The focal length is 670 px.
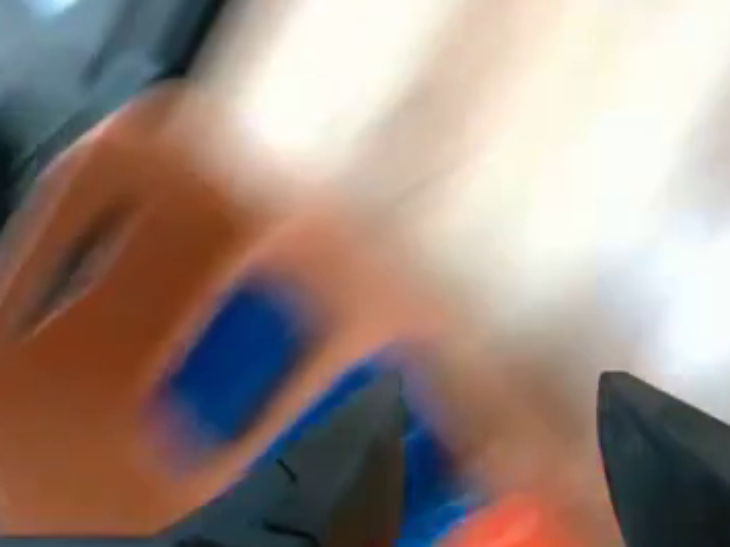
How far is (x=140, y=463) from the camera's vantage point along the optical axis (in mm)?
260

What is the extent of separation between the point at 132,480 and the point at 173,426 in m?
0.023

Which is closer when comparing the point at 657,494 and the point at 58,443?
the point at 657,494

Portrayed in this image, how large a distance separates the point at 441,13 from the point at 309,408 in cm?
15.0

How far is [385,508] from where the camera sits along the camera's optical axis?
86 millimetres

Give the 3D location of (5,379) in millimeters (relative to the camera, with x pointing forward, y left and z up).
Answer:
(239, 121, -36)

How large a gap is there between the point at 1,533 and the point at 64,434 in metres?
0.039

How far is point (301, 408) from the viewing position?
24.6 cm

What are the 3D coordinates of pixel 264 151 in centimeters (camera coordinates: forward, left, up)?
(27.8, 4.0, 5.0)

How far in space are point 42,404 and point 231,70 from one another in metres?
0.151

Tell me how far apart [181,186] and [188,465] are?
0.364 ft

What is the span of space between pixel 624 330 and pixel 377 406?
12.8 centimetres

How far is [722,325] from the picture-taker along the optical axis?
0.586 feet

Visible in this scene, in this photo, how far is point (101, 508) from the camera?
0.239 meters

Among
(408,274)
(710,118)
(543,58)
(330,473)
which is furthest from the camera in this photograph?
(408,274)

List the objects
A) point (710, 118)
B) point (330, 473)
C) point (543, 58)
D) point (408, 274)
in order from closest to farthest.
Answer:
point (330, 473) < point (710, 118) < point (543, 58) < point (408, 274)

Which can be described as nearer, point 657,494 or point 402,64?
point 657,494

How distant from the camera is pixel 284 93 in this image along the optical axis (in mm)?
276

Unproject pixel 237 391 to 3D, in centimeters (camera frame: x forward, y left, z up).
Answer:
(24.3, 4.5, -4.2)

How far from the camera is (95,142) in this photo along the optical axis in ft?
0.681

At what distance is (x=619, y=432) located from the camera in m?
0.090

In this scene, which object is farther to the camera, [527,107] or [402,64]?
[402,64]

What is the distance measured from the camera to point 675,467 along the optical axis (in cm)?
7.4
